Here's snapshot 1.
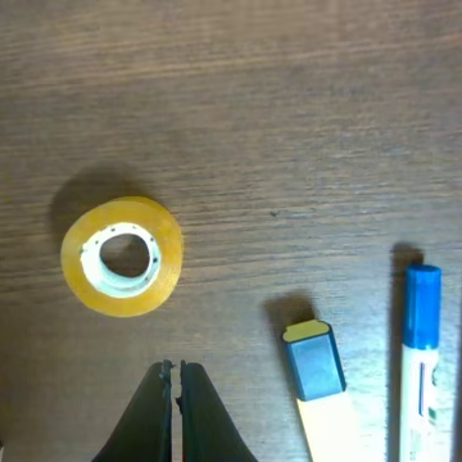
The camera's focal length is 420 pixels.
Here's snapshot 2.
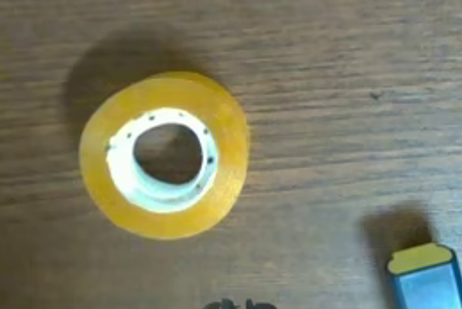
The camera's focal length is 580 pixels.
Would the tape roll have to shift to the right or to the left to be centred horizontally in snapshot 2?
right
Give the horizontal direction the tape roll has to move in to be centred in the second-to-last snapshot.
right
